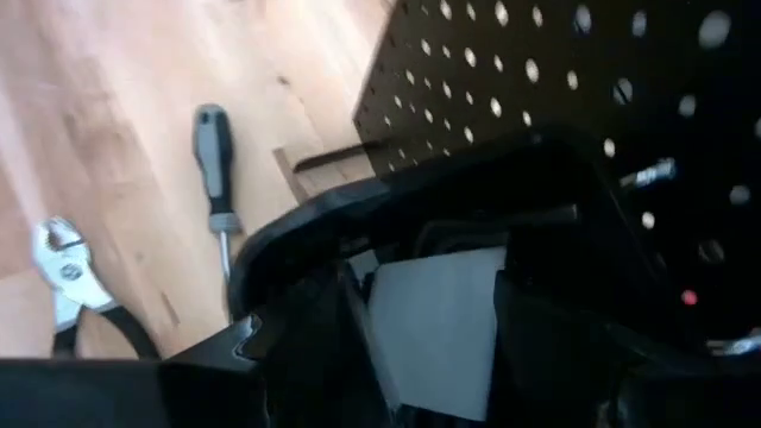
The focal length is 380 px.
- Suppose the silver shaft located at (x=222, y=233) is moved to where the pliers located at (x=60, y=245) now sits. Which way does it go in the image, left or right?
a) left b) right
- a
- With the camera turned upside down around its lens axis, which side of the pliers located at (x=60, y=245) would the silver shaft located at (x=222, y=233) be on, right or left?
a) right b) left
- b
